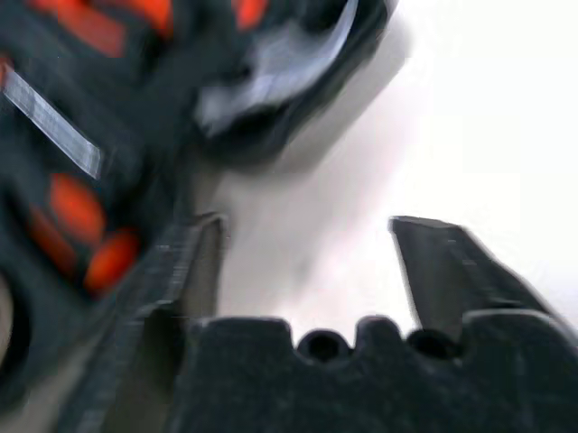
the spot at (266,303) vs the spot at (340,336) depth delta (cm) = 9
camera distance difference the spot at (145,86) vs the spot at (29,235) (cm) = 2
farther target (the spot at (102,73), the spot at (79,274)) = spot at (102,73)
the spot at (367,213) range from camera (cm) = 16
